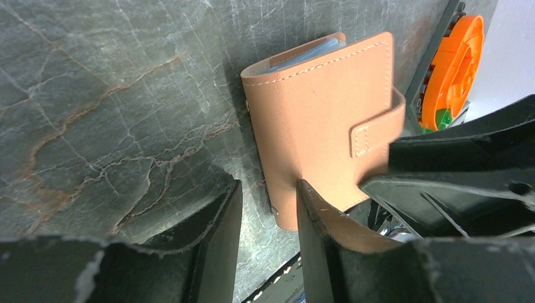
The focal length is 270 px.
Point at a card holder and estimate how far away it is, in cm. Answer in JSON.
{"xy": [325, 103], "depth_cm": 12.8}
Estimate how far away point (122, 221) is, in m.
0.112
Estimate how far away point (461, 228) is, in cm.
16.8
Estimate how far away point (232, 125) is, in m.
0.135
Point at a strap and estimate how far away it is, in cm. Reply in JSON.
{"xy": [376, 132], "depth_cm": 14.8}
